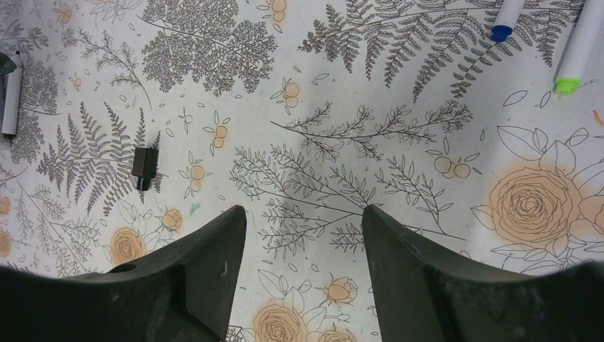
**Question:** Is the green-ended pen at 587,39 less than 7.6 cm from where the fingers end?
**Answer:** No.

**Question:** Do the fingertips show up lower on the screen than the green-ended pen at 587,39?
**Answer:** Yes.

